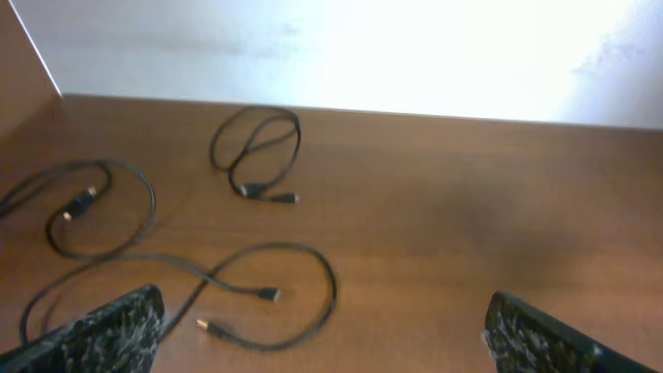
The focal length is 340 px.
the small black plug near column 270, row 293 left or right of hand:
Left
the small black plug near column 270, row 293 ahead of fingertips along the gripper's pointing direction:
0.244 m
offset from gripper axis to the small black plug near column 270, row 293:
0.076 m left, then 0.229 m down
